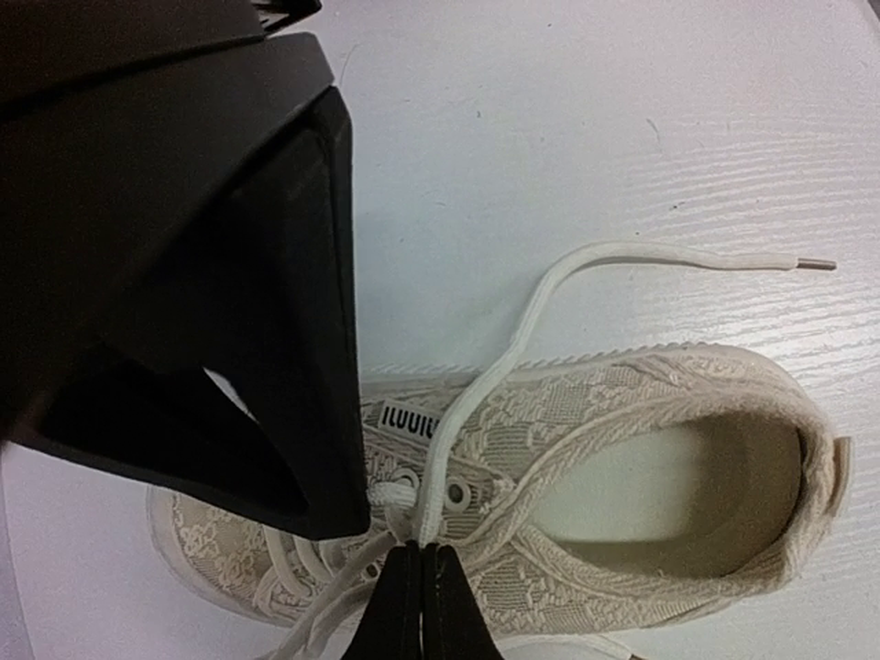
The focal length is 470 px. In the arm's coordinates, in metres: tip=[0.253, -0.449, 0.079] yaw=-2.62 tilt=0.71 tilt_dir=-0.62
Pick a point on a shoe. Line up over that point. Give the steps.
Shoe: pixel (646, 487)
Spot straight below the gripper: (499, 498)
Offset right in the picture ≈ 0.050 m
Offset up in the picture ≈ 0.011 m
Picture right, in the arm's axes = (cos(yaw), sin(yaw)) = (cos(-2.62), sin(-2.62)) = (-0.867, -0.498)
Picture up, in the arm's axes = (-sin(yaw), cos(yaw)) = (0.498, -0.867)
Move = offset right × picture right + offset up × picture up = 0.050 × (-0.867, -0.498) + 0.011 × (0.498, -0.867) = (-0.038, -0.034) m
New position = tip + move = (0.253, -0.449) + (-0.038, -0.034) = (0.215, -0.483) m
Distance to move = √((-0.038)² + (-0.034)²) = 0.051 m
Already lined up (within 0.02 m)? 0.051 ≥ 0.02, so no
